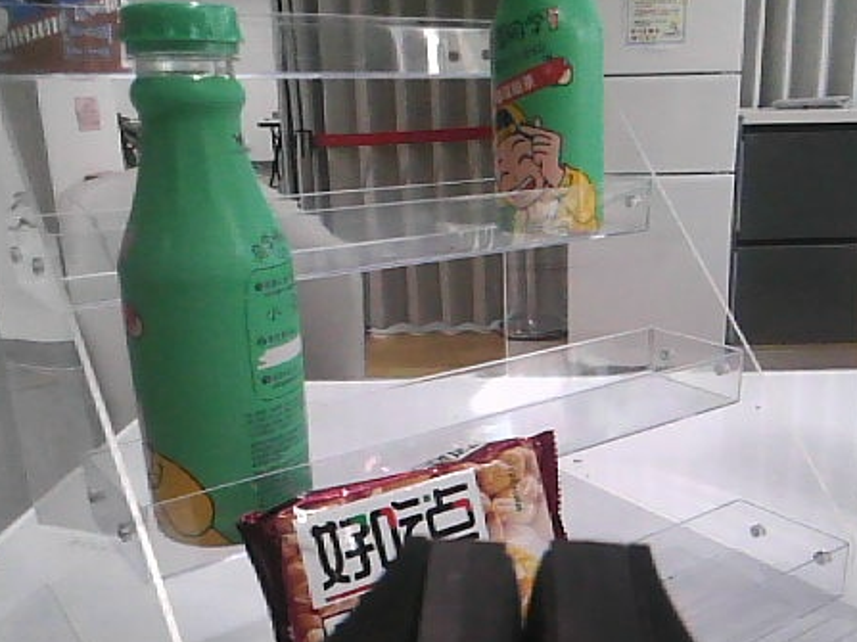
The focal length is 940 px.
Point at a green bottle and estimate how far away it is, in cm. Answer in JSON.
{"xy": [206, 259], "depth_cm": 34.9}
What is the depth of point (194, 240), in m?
0.35
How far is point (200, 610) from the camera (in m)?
0.53
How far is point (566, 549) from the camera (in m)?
0.11
